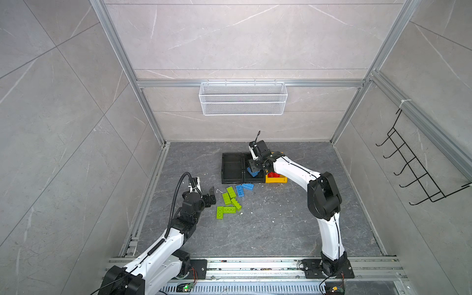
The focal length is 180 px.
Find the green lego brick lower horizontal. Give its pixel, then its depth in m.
(226, 210), 0.916 m
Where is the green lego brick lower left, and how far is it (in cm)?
(219, 210), 91.4 cm
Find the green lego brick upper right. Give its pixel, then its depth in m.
(231, 193), 0.961 m
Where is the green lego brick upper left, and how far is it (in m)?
(227, 201), 0.934 m
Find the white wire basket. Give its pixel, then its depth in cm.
(255, 101), 95.8 cm
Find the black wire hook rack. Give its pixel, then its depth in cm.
(422, 178), 64.7 cm
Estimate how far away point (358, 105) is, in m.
1.029
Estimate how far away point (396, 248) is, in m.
0.782
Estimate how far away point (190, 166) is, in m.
1.101
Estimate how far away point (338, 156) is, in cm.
122.2
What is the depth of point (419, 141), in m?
0.685
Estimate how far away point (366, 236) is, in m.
0.847
